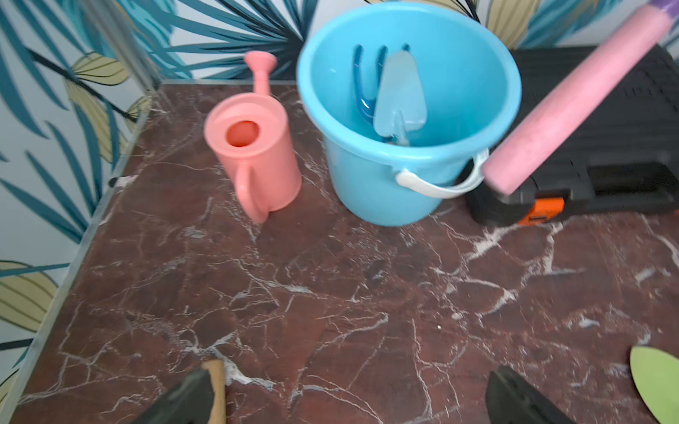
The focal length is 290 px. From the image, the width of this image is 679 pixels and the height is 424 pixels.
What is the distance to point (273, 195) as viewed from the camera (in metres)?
0.366

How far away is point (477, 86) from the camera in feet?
0.995

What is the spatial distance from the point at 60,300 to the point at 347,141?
0.390 meters

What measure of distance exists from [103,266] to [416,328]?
389 millimetres

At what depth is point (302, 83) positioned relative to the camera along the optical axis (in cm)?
26.8

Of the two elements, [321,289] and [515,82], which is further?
[321,289]

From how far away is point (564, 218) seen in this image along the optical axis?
0.336m

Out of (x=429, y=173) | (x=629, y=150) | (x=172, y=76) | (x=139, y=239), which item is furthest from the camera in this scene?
(x=172, y=76)

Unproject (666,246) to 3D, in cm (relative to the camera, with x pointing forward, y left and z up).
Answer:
(33.9, -40.2, -4.0)

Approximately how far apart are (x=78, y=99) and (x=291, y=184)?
373 mm

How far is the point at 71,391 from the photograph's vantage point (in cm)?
31.4

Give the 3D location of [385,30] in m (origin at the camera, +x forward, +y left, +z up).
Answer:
(0.323, -0.052, 0.190)

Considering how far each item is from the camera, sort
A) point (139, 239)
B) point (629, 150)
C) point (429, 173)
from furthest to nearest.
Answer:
point (139, 239)
point (629, 150)
point (429, 173)

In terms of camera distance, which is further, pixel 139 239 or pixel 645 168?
pixel 139 239

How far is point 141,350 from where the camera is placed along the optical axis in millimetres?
327

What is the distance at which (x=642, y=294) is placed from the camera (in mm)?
321

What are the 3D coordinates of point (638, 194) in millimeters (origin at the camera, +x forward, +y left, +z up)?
(328, -354, 19)

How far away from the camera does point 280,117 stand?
31.7 centimetres

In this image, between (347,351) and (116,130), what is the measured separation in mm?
533

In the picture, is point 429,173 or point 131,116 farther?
point 131,116

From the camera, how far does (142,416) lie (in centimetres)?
7.3

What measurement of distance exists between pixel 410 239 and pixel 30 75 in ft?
1.752

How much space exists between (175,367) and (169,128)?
12.94 inches
